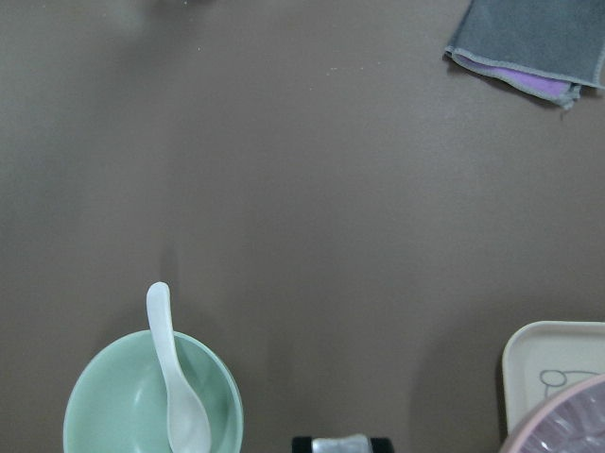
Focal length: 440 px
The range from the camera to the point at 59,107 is 46.2 centimeters.
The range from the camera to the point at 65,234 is 42.1 centimeters.
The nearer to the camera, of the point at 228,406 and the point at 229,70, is the point at 228,406.
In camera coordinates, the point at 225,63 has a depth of 44.5 centimeters.
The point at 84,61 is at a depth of 47.3 centimeters.
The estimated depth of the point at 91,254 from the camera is 41.2 centimeters.
